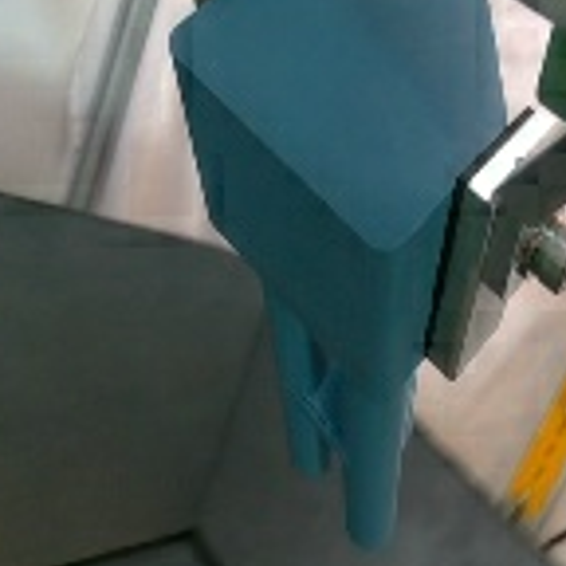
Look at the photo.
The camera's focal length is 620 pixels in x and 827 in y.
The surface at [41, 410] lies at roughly 45.5 cm from the camera.
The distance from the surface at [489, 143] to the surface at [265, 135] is 4.4 cm.
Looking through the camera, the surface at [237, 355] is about 62.6 cm away.
